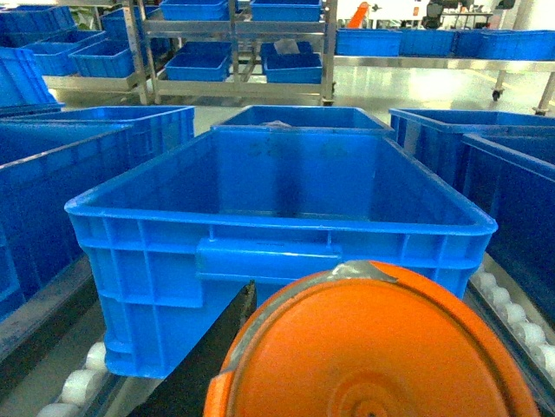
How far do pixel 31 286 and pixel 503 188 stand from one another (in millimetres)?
644

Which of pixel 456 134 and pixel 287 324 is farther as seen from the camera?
pixel 456 134

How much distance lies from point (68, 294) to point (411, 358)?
418mm

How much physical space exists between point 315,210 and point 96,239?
45.4 cm

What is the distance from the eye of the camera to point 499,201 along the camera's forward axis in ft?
1.73

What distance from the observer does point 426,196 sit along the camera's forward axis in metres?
0.37

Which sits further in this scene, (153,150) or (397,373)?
(153,150)

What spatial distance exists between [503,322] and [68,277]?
1.767ft

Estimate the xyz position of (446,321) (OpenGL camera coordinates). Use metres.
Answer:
(0.039, -0.025, -0.083)

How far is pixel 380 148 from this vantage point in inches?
23.71

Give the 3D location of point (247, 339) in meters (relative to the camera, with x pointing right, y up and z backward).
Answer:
(-0.008, -0.029, -0.083)

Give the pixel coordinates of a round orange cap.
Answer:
[372, 348]

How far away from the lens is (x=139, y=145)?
28.43 inches

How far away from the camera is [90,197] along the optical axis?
0.916 feet

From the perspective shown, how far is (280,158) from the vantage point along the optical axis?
642mm

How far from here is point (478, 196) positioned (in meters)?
0.59

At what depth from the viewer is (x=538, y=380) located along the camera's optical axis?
359 millimetres

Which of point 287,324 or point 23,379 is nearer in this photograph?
point 287,324
